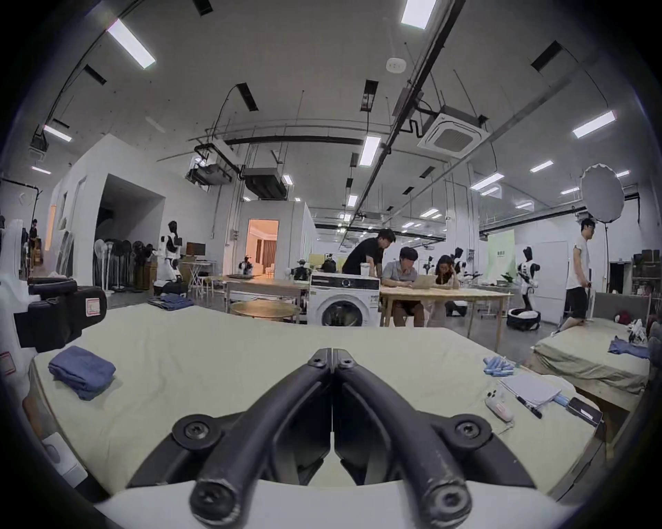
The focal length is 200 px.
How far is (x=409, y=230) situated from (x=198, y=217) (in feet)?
29.577

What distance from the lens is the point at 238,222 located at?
254.72 inches

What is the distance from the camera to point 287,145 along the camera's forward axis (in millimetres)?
6461

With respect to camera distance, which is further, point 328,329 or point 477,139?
point 477,139

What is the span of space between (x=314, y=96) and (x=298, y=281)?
501.6cm

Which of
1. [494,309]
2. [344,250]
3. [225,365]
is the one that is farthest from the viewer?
[344,250]

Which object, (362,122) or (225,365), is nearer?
(225,365)

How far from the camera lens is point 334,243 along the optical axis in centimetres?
901.7

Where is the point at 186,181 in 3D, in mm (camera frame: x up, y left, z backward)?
(2421, 4199, -4370)

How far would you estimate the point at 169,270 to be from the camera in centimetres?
300.0

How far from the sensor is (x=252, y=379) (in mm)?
477

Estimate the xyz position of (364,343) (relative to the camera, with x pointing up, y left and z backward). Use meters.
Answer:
(-0.373, -0.160, -0.868)

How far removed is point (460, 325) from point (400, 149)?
20.143 feet

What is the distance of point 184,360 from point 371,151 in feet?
14.772

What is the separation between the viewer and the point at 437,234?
27.686 ft

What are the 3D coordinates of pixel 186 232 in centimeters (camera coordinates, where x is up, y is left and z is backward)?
(92.9, 421.7, -469.1)

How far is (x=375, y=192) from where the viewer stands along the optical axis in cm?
938.2

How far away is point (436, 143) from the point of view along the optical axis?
2.812 m

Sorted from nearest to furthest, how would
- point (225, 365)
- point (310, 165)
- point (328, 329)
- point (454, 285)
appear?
point (225, 365), point (328, 329), point (454, 285), point (310, 165)

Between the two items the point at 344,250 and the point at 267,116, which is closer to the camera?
the point at 267,116

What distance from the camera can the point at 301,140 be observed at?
390.7 centimetres

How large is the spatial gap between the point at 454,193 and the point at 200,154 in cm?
824.4

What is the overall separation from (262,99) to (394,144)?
4565 mm
